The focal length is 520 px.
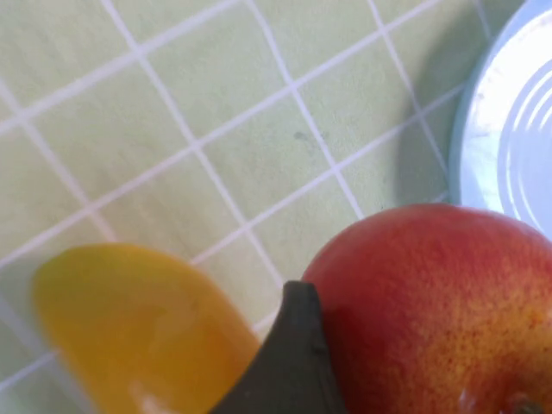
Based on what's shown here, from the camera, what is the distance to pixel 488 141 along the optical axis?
0.805 feet

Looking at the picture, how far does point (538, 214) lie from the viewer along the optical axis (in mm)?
260

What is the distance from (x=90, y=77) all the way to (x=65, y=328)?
0.093m

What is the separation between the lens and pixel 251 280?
22.7 centimetres

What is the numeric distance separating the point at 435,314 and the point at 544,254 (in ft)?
0.083

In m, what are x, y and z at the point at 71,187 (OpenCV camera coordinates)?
(-0.078, -0.010, 0.202)

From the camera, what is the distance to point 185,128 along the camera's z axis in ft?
0.688

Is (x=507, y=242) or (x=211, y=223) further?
(x=211, y=223)

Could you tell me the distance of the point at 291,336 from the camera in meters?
0.087

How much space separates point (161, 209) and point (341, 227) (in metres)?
0.080

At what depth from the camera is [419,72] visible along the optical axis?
235 millimetres

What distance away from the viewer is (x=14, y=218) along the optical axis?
19.8cm

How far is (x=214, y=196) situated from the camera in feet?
0.712

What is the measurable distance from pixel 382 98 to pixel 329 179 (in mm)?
43

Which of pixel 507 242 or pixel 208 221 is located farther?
pixel 208 221

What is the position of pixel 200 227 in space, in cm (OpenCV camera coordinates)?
(-3.0, 0.6, 21.7)

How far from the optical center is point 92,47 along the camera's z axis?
7.71 inches

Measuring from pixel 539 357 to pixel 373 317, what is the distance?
0.091 feet

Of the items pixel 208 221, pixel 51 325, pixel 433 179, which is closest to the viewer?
pixel 51 325

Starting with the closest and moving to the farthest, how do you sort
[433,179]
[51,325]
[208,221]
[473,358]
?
1. [473,358]
2. [51,325]
3. [208,221]
4. [433,179]

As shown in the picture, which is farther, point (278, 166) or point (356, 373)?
point (278, 166)

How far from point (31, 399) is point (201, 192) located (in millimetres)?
107

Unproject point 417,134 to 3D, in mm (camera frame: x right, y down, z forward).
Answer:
(66, -36, 239)
